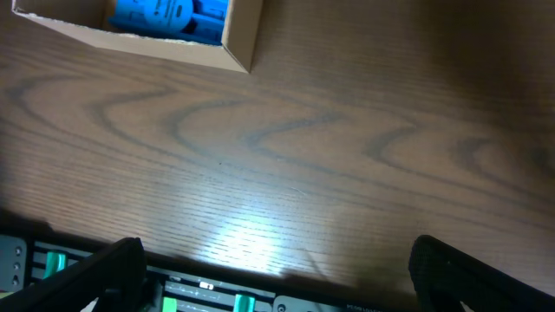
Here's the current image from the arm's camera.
Move the end effector until it points at the blue clip — how far in each direction, sideways and vertical?
left 3.8 inches and up 3.1 inches

if the hand moves 20 inches straight ahead, does it still fall short of the blue clip
no

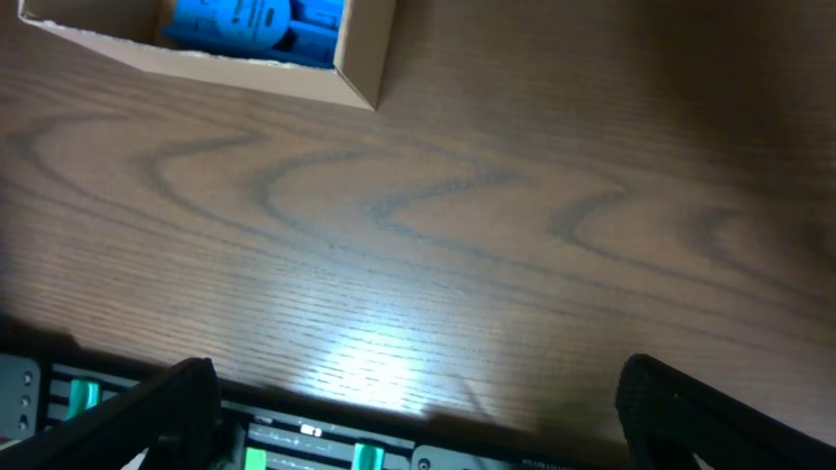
Move the end effector until it points at the blue clip — how far in each direction, sideways and vertical?
left 4.0 inches and up 3.1 inches

if the hand moves 20 inches straight ahead, does it still fall short of the blue clip
no

